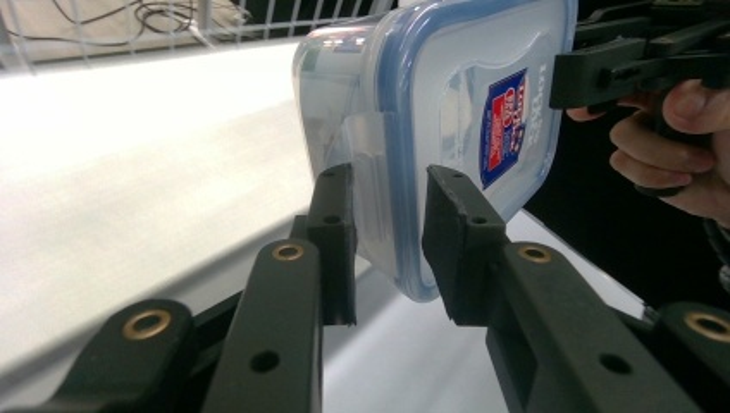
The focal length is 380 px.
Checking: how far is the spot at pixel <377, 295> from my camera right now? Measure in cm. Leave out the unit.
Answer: 41.6
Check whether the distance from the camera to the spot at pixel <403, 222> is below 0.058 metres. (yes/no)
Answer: No
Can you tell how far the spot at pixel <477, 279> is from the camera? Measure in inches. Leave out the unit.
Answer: 3.2
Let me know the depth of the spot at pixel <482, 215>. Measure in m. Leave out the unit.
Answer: 0.082
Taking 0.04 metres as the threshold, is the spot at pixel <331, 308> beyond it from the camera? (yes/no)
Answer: Yes
